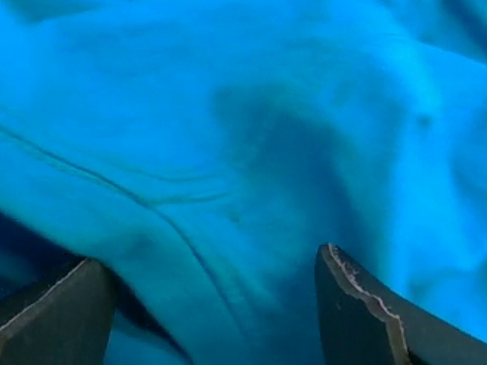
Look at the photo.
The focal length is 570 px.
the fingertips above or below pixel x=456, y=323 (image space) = above
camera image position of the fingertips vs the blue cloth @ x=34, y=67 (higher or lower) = lower
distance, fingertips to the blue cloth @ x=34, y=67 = 6.9cm
